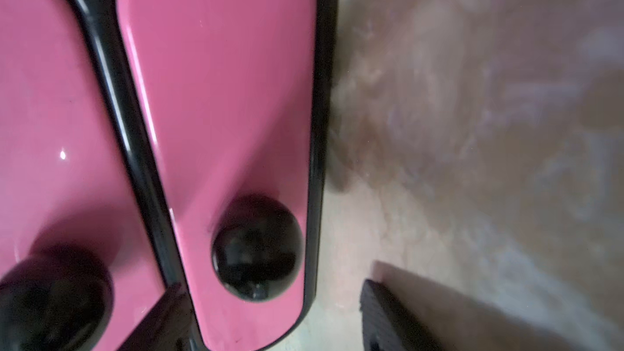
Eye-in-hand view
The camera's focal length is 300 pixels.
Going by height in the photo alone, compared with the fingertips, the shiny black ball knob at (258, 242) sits higher.
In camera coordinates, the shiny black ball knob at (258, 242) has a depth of 3.4 inches.
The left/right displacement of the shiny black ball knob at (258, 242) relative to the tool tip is 0.2 inches to the left.
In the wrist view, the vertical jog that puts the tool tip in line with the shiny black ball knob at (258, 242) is 0.9 inches up.
